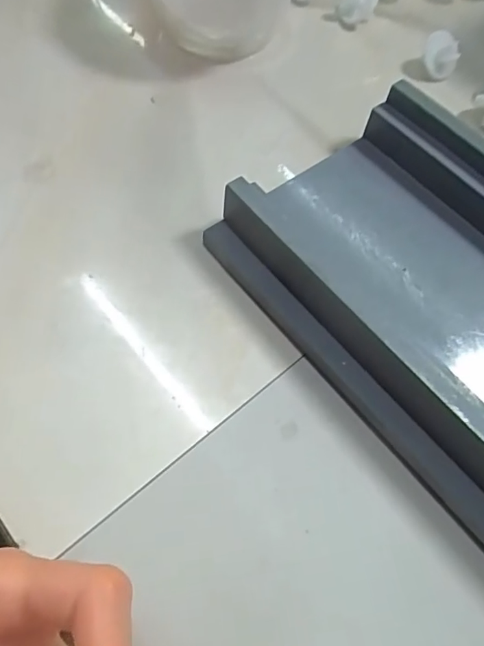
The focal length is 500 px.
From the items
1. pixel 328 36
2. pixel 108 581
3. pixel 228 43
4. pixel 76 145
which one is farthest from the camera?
pixel 328 36

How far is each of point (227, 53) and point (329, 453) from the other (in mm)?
258

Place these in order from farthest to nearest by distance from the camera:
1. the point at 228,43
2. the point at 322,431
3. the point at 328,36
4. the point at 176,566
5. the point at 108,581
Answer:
the point at 328,36
the point at 228,43
the point at 322,431
the point at 176,566
the point at 108,581

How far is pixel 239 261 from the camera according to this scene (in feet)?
0.80

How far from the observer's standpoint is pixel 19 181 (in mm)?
269

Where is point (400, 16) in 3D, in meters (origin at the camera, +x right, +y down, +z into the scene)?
(0.116, -0.224, 0.365)

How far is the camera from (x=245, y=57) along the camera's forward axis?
32.0 centimetres

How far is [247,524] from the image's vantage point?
202 mm

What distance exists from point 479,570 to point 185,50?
32.4 centimetres

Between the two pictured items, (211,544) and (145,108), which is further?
(145,108)

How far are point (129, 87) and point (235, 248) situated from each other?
0.13 m

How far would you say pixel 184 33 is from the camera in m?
0.31

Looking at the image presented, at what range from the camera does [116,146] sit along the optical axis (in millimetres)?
287

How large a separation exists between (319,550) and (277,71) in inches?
11.19

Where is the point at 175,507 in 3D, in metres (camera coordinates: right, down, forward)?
(-0.027, 0.074, 0.201)

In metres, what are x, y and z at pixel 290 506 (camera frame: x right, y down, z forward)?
(0.020, 0.075, 0.205)

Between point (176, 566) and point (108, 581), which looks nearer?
point (108, 581)

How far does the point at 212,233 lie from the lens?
252mm

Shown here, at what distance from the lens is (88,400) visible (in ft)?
0.72

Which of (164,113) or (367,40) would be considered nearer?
(164,113)

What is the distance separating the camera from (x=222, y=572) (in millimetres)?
195

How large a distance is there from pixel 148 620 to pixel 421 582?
10.4 cm

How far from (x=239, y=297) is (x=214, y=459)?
0.256ft
